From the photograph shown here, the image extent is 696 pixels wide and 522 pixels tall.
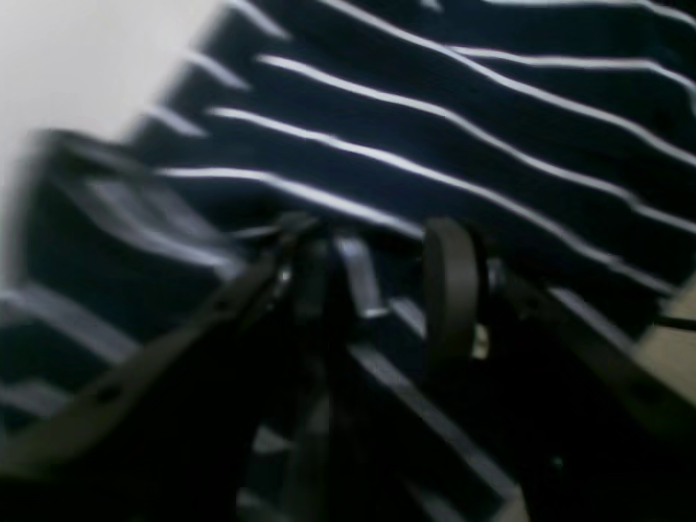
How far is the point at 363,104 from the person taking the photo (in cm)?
15.2

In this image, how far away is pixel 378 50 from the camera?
0.153 m

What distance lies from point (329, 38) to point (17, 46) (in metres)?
0.116

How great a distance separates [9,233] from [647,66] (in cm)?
24.7

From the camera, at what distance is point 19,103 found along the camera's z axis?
15.6 cm

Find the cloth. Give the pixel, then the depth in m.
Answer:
[491,108], 0.151 m

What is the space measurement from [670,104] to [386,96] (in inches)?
4.47

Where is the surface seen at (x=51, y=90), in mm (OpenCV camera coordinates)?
(-108, -63, 154)

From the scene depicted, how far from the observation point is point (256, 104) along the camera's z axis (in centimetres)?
15.4

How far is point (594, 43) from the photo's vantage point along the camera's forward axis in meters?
0.144

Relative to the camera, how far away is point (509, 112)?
151mm

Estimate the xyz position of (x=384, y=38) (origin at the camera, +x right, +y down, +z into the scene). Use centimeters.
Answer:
(1.5, -8.7, 15.3)

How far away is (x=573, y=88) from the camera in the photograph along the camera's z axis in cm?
14.8

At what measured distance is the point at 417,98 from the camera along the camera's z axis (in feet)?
0.497
